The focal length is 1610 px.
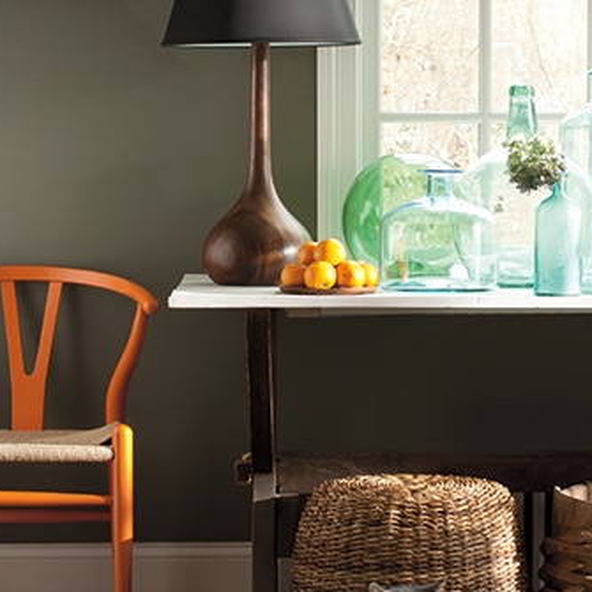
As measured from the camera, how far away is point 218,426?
4.13 metres

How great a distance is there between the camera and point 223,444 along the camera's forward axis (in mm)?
4142

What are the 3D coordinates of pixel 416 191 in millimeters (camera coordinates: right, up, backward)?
(288, 250, -3851)

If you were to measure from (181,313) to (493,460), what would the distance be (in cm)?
92

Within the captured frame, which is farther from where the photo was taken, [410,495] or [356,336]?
[356,336]

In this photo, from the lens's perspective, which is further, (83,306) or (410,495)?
(83,306)

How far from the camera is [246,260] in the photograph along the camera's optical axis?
3600mm

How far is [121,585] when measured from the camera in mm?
3659

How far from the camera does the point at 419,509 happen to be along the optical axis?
10.8 feet

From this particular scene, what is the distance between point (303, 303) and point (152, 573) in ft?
3.70

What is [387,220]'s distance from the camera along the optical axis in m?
3.61

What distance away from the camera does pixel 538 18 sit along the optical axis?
4.04 m

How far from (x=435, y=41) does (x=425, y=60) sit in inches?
2.2

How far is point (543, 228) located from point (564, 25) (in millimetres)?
803

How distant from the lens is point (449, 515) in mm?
3291

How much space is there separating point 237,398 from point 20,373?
21.6 inches

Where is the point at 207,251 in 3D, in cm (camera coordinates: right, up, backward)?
(-20, 10, -365)

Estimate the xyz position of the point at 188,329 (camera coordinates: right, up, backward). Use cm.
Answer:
(-27, -9, -412)

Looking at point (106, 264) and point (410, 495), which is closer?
point (410, 495)

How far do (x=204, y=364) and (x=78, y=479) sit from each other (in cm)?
44

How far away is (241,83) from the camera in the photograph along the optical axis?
4.03 meters
